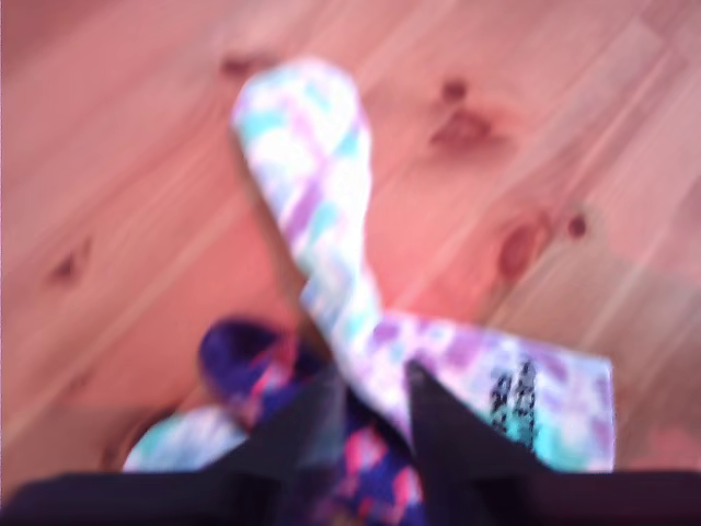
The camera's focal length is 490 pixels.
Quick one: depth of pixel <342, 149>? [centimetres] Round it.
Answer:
approximately 26 centimetres
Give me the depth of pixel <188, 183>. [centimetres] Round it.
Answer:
approximately 27 centimetres
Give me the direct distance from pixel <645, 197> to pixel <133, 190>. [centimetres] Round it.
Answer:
approximately 29 centimetres
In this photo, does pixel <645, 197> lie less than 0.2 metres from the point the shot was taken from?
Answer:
no
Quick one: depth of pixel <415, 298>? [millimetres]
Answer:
approximately 270 millimetres
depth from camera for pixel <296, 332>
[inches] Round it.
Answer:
approximately 10 inches
